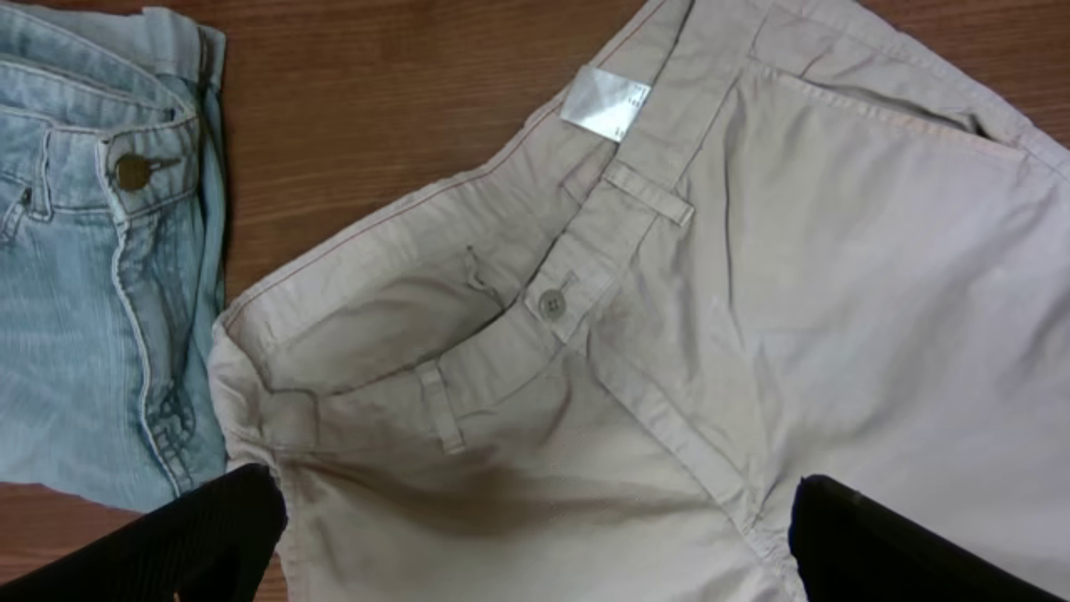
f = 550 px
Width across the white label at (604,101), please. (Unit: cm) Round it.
4 cm
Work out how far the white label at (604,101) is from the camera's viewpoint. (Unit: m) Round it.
0.32 m
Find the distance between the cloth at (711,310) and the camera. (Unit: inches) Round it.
13 in
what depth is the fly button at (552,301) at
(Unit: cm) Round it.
33 cm
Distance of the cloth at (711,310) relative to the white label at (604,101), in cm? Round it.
14 cm
